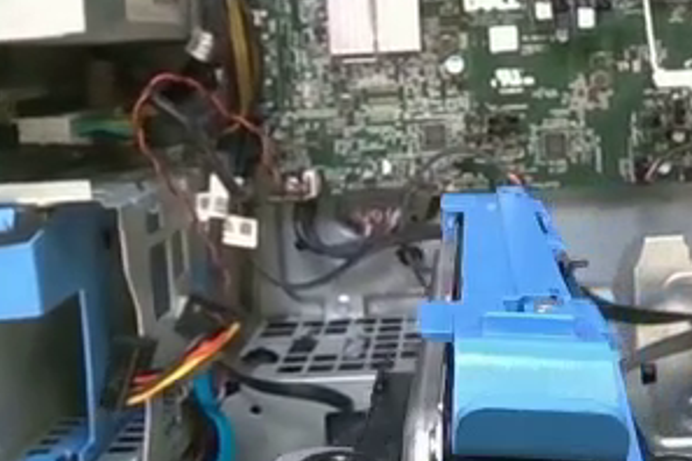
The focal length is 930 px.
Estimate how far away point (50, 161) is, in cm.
36.4
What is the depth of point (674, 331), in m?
0.372
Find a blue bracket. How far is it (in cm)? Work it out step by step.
Pixel: (539, 380)
Opposite edges: (450, 426), (629, 413)
Size in pixels = √((629 - 450)² + (426 - 413)²) = 179 px
Real size ≈ 2.0 cm
Depth = focal length × real size / size in pixels = 930 × 2.0 / 179 = 10.4 cm
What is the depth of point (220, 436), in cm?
35.8
